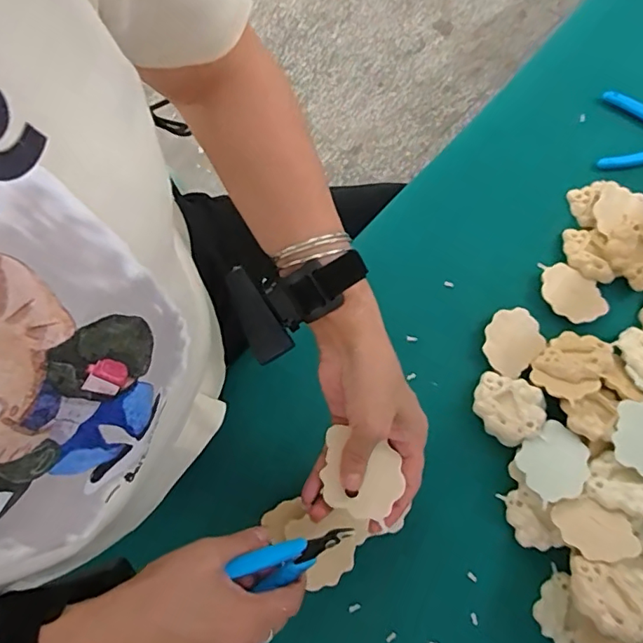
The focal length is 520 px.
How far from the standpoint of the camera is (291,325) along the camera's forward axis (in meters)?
0.378

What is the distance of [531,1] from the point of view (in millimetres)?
1512

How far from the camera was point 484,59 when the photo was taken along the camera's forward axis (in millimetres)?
1452

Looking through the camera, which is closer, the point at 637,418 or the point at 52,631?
the point at 52,631

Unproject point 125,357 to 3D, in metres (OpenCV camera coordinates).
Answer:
(-0.082, 0.015, 0.219)

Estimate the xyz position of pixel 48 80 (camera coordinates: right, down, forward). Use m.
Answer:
(-0.082, -0.073, 0.160)

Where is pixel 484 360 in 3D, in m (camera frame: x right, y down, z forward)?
(0.154, 0.037, 0.490)

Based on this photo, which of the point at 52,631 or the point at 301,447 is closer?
the point at 52,631

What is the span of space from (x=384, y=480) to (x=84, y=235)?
0.264 metres

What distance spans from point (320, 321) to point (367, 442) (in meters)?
0.087

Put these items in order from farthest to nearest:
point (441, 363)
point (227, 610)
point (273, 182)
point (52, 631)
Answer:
point (441, 363)
point (273, 182)
point (227, 610)
point (52, 631)

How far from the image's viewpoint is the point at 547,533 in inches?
17.39

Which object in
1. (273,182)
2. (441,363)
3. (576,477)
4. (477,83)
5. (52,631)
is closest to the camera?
(52,631)

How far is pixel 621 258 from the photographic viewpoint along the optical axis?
0.503 metres

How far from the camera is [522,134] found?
22.75 inches

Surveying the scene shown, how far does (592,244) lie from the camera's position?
1.707ft

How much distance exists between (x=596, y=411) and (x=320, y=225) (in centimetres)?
30.4

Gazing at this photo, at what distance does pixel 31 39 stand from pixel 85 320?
88 millimetres

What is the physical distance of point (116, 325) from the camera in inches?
7.99

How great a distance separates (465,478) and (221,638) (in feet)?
0.851

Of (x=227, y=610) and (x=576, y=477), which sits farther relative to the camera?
(x=576, y=477)

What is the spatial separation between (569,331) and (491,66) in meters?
1.203

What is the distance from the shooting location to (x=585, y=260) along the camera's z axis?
20.14 inches
